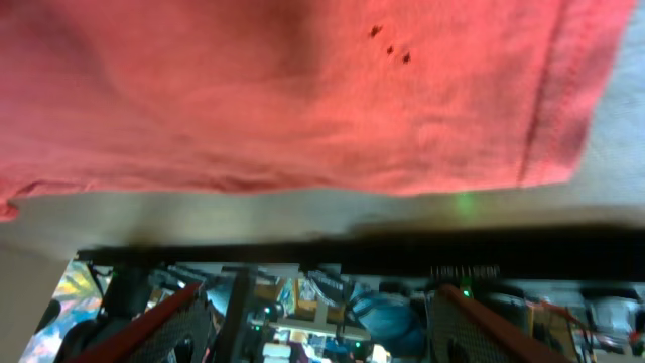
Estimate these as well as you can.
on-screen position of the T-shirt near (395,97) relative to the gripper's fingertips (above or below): above
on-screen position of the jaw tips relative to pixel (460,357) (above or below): above
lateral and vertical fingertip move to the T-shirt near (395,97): 1 inch to the right / 2 inches up
